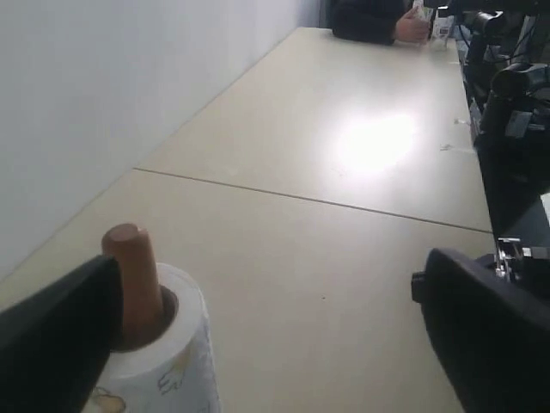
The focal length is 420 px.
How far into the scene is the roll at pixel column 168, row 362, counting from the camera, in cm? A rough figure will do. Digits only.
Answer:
22
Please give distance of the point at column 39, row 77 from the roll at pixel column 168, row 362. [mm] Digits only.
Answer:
558
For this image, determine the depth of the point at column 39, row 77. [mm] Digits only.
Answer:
624
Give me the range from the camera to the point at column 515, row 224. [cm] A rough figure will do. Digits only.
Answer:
118
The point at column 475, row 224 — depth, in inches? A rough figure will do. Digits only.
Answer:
28
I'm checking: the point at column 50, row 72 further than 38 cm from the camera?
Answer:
yes
